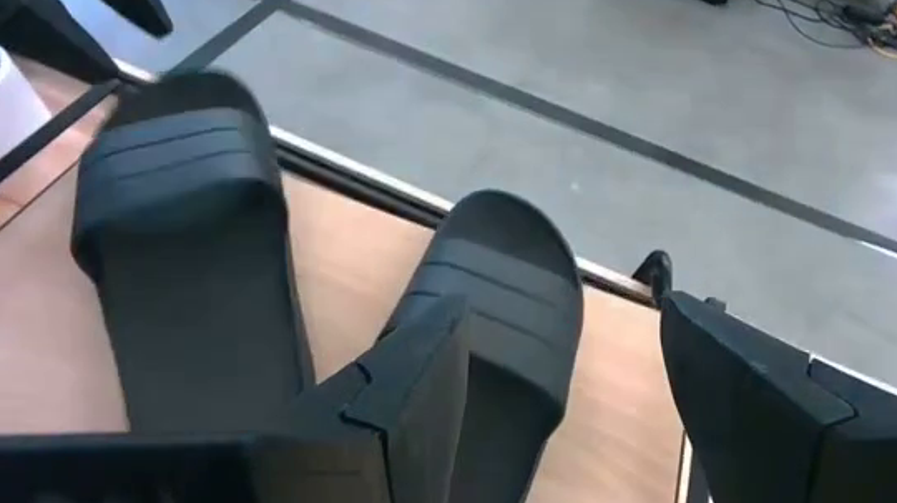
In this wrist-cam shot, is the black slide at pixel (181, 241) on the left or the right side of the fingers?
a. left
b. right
a
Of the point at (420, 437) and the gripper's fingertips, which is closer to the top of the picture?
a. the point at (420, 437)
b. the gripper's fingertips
b
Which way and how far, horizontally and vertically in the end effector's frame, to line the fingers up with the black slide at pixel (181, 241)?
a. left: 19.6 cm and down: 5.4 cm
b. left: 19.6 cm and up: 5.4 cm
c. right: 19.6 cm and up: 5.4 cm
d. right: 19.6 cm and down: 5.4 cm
a
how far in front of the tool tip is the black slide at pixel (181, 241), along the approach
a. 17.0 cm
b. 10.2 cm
a
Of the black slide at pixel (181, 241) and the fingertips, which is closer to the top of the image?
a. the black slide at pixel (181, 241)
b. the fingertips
a
